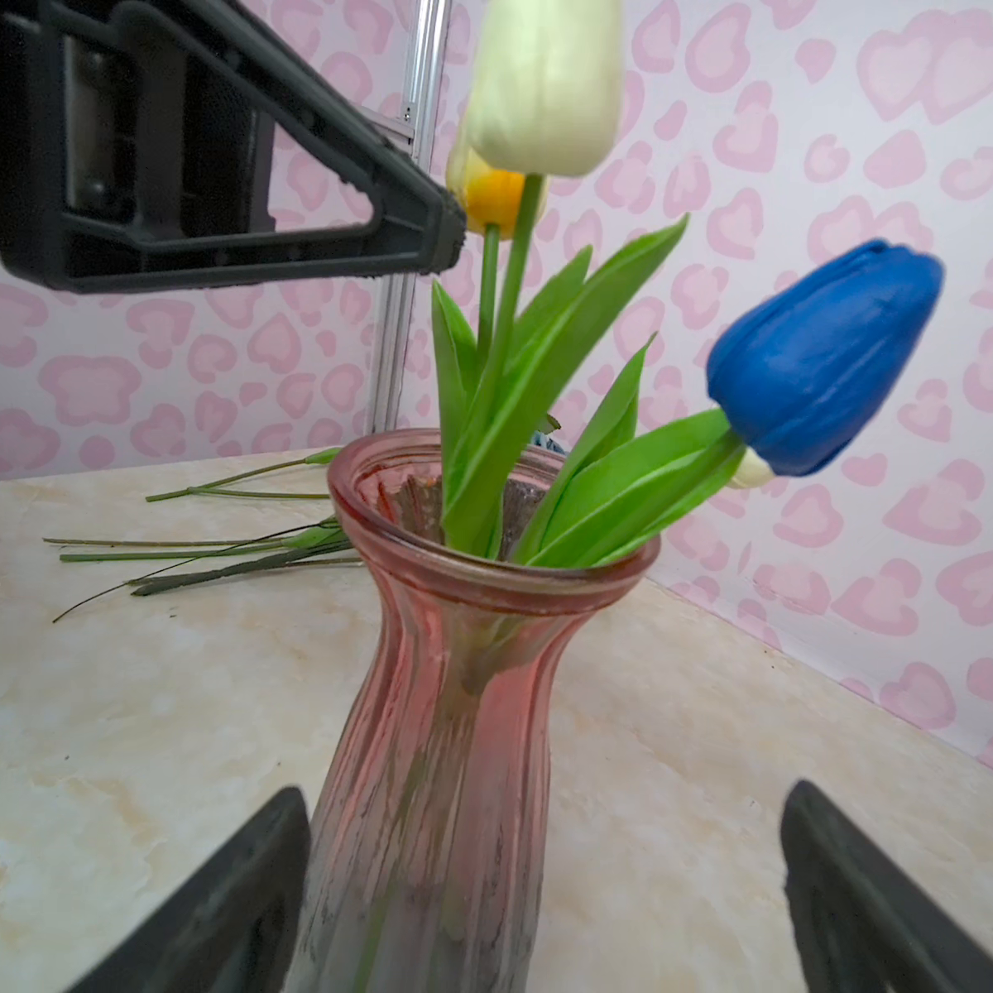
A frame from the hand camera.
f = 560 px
### Reading the image from its right edge, does the blue tulip at (808, 360) come later than the vase at (428, 825)?
(1) no
(2) yes
(1)

### Sweeping your eyes across this photo in one direction, from which side, left or right, should you start so that the blue tulip at (808, 360) is seen before the vase at (428, 825)?
(1) left
(2) right
(2)

### If I tell someone to run a cable straight from the camera to one object, which needs more cable, the vase at (428, 825) or the blue tulip at (808, 360)?
(1) the blue tulip
(2) the vase
(2)

### Moving at the same steady speed straight from the camera, which could the gripper reach first, the blue tulip at (808, 360) or the vase at (428, 825)?
(1) the blue tulip
(2) the vase
(1)

